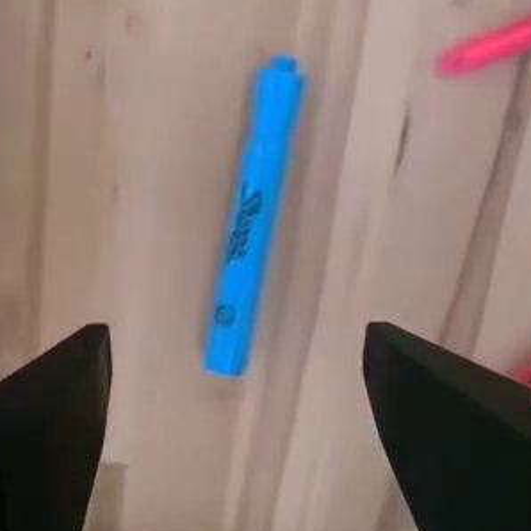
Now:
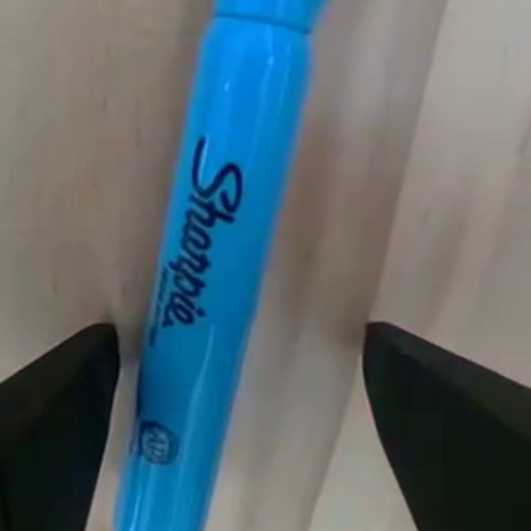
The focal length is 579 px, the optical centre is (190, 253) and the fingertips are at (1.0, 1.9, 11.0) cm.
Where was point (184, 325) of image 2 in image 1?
[237, 259]
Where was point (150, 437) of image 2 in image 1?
[221, 312]
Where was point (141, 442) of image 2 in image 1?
[216, 315]
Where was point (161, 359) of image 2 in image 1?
[227, 275]
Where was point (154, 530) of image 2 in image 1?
[221, 359]
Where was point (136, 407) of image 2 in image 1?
[214, 296]
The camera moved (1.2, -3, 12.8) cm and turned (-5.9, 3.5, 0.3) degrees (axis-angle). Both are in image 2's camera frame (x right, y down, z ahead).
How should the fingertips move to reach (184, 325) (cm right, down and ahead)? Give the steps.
In image 1: (237, 259)
Lens distortion: small
Corrected for the turn = (237, 259) rotated by (5.9, -3.5, -0.3) degrees = (201, 199)
Parallax in y = 199 - 325 = -126 px
Pixels from centre = 199 - 253 = -54 px
Depth = (focal length * move down - pixels from centre * move ahead) / parallax = (579 * (-3) - (-54) * 12.8) / (-126) = (-1737 - (-691.2)) / (-126) = -1045.8 / (-126) = 8.3 cm
Right of the camera = (x - centre x) * depth / focal length = (184 - 190) * 8.3 / 579 = -0.1 cm
Down from the camera = (y - centre y) * depth / focal length = (325 - 253) * 8.3 / 579 = 1.0 cm
From the fingertips = (right, down, depth) - fingertips = (-0.1, 1.0, 8.3) - (1.0, 1.9, 11.0) = (-1.1, -0.9, -2.7) cm
Between the fingers? maybe
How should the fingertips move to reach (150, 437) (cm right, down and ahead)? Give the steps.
In image 1: (221, 312)
Lens distortion: small
Corrected for the turn = (221, 312) rotated by (5.9, -3.5, -0.3) degrees = (186, 252)
Parallax in y = 252 - 437 = -185 px
Pixels from centre = 252 - 253 = -1 px
Depth = (focal length * move down - pixels from centre * move ahead) / parallax = (579 * (-3) - (-1) * 12.8) / (-185) = (-1737 - (-12.8)) / (-185) = -1724.2 / (-185) = 9.3 cm
Right of the camera = (x - centre x) * depth / focal length = (150 - 190) * 9.3 / 579 = -0.6 cm
Down from the camera = (y - centre y) * depth / focal length = (437 - 253) * 9.3 / 579 = 3.0 cm
From the fingertips = (right, down, depth) - fingertips = (-0.6, 3.0, 9.3) - (1.0, 1.9, 11.0) = (-1.6, 1.1, -1.7) cm
Between the fingers? yes
